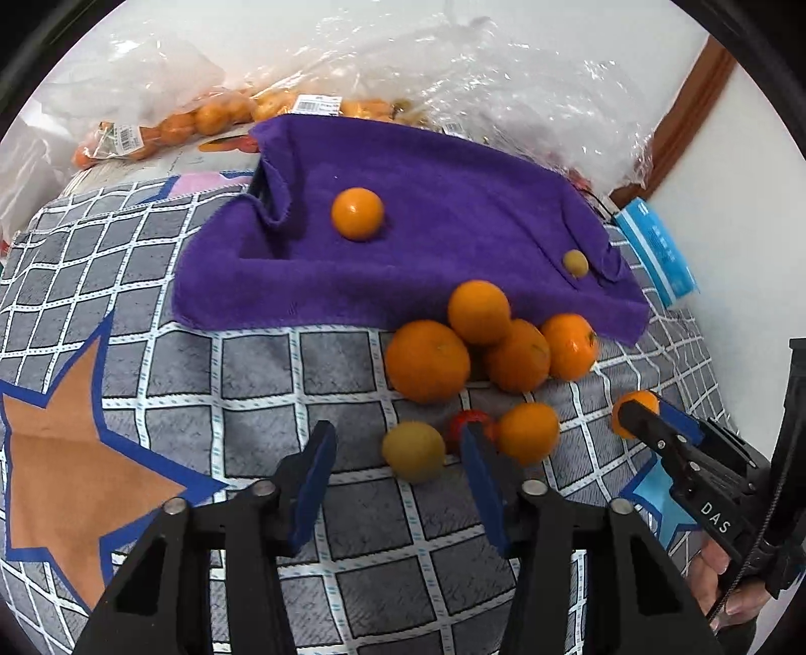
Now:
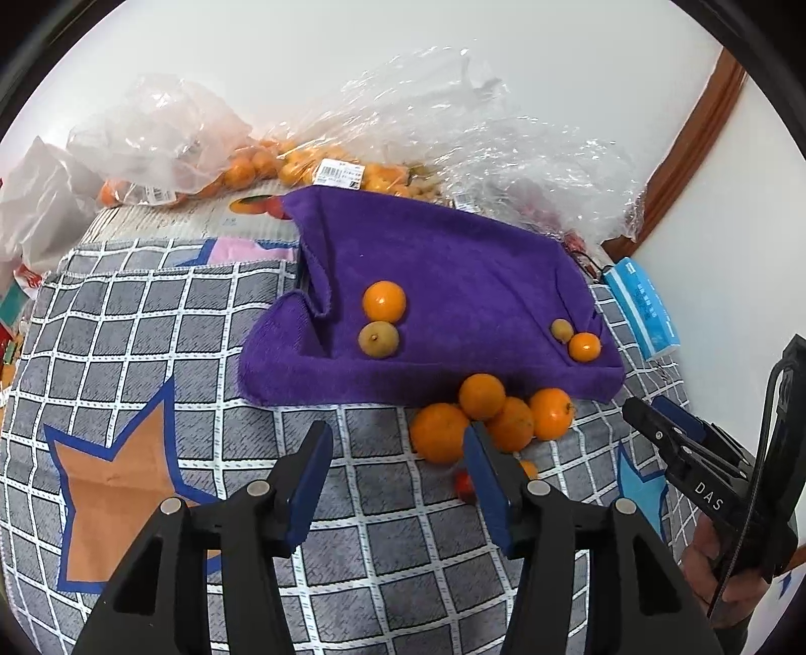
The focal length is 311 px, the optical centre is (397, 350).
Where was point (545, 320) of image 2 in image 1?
[555, 252]
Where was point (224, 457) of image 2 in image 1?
[148, 393]
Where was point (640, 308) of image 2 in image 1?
[656, 251]
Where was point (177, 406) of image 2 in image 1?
[111, 340]
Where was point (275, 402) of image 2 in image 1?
[214, 326]
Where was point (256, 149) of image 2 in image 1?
[231, 97]
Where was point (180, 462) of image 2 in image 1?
[104, 402]
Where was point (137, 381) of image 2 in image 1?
[80, 320]
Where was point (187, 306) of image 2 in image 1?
[139, 238]
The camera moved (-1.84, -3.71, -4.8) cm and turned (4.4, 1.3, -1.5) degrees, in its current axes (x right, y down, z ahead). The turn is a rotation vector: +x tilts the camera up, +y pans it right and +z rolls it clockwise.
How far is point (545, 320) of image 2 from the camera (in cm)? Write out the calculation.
In image 1: (555, 252)
Lens distortion: too large to triangulate
Estimated depth ≈ 31.5 cm
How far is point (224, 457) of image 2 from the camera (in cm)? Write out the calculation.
In image 1: (148, 393)
Lens distortion: too large to triangulate
Estimated depth ≈ 15.5 cm
